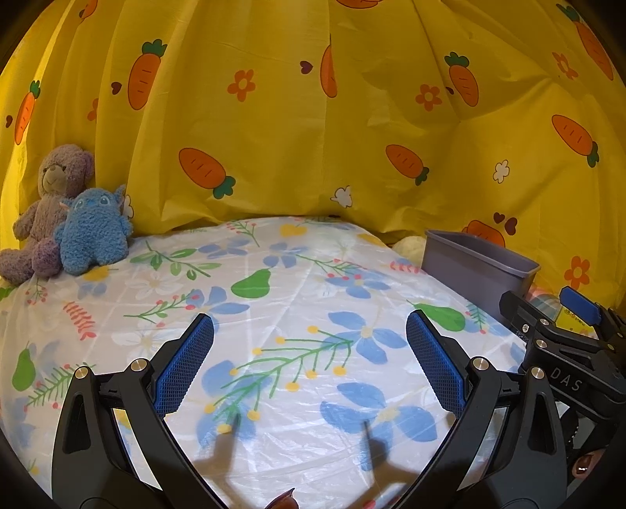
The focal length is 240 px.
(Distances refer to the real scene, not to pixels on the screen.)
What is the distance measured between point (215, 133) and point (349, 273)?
44.0cm

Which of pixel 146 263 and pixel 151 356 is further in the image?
pixel 146 263

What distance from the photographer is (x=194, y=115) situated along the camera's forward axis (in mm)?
448

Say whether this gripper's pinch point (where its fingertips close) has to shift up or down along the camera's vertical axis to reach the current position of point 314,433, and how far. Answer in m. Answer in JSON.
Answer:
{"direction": "down", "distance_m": 0.115}

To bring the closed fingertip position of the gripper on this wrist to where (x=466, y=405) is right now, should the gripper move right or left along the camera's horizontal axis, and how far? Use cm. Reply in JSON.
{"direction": "right", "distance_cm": 4.7}

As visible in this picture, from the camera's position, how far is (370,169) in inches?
24.43

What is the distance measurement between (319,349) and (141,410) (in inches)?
8.80

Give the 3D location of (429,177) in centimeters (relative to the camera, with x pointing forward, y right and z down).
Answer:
(66.4, 37.7, -22.9)

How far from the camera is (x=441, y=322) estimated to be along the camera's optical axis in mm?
288

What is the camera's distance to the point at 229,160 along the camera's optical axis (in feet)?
1.737

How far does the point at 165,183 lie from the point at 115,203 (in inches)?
5.39

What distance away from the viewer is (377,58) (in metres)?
0.478

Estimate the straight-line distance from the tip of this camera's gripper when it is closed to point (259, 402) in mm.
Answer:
119

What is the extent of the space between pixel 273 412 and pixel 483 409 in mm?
177

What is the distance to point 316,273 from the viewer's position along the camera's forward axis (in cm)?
40.2

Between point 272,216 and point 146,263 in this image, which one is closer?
point 146,263

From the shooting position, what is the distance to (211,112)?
0.463 m

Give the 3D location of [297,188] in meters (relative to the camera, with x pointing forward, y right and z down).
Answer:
(0.553, -0.029, -0.144)

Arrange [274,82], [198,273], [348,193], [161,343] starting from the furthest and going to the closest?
[348,193] > [274,82] > [198,273] > [161,343]

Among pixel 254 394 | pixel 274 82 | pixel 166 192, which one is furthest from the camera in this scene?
pixel 166 192

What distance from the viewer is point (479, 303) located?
0.316 metres

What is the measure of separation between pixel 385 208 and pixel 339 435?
627 millimetres

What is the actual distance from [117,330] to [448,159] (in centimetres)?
89.3

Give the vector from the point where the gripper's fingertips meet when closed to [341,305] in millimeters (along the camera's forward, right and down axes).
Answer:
(195, 45, 44)

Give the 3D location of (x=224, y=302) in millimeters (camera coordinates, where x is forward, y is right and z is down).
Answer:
(312, -119, 74)

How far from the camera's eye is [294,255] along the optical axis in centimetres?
45.8

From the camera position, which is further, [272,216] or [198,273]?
[272,216]
